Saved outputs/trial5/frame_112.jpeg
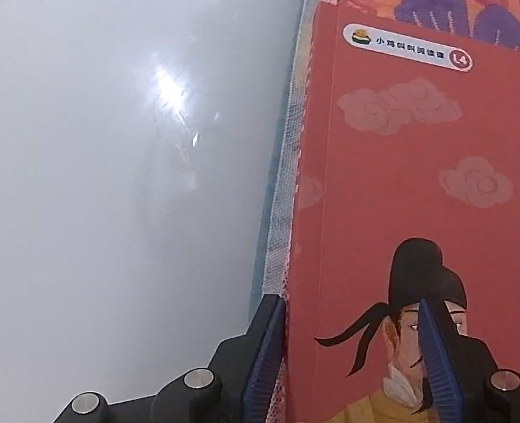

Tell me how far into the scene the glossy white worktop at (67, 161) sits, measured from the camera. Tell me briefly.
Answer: About 0.144 meters.
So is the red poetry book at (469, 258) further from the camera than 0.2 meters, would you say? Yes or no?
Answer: No.
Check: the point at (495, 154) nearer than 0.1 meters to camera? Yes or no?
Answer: No.
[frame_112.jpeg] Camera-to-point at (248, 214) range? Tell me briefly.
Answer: Somewhere near 0.136 meters.
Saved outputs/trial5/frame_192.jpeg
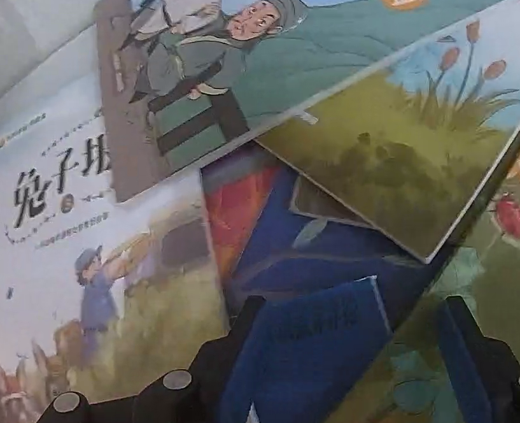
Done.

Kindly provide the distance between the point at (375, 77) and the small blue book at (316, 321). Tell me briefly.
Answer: approx 0.090 meters
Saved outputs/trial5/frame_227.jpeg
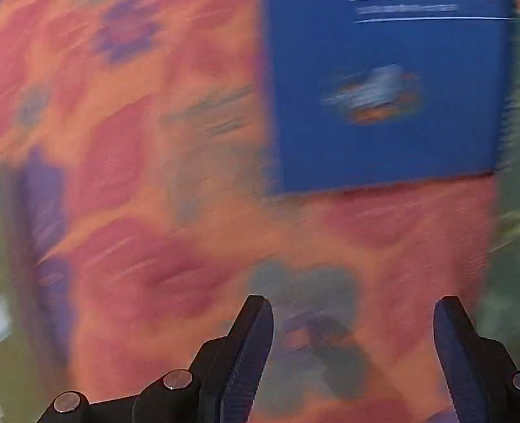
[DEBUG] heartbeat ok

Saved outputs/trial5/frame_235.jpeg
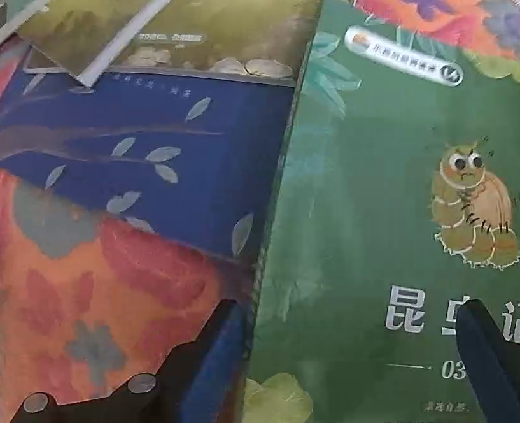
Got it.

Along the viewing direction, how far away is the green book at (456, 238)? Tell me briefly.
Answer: About 0.124 meters from the camera.
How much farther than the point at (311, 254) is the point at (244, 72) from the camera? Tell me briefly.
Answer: 0.034 meters farther.
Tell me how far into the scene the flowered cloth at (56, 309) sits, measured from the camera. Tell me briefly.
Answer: Approximately 0.152 meters.
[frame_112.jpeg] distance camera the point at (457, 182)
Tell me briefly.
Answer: 0.124 meters, roughly.
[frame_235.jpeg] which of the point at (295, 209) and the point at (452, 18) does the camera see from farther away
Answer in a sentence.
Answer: The point at (452, 18) is the farther one.
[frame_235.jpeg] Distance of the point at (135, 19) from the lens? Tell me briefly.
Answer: Approximately 0.163 meters.
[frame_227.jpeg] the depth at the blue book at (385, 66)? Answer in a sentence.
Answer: I'd say 0.151 meters.
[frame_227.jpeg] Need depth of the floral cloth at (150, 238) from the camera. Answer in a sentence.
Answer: The depth is 0.160 meters.
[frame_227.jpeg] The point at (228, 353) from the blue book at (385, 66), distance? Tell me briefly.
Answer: About 0.128 meters, straight-line.
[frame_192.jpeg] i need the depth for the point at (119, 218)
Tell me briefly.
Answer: Close to 0.158 meters.
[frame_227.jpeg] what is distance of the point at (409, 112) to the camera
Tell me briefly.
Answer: Roughly 0.147 meters from the viewpoint.
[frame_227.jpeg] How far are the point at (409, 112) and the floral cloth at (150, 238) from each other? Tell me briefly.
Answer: About 0.118 meters.
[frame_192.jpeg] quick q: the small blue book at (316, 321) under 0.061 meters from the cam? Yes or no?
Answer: No.
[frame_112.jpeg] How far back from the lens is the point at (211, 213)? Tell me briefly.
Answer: 0.136 meters, roughly.
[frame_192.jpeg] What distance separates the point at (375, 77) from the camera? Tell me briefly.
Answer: Estimated at 0.136 meters.
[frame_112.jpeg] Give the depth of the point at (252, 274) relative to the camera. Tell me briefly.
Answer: Approximately 0.131 meters.
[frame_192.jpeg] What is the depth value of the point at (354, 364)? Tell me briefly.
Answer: 0.118 meters from the camera.
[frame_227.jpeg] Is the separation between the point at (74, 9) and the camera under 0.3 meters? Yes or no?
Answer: Yes.
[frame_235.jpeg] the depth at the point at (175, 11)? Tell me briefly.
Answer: 0.163 meters from the camera.
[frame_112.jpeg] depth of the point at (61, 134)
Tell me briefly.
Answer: 0.147 meters or so.
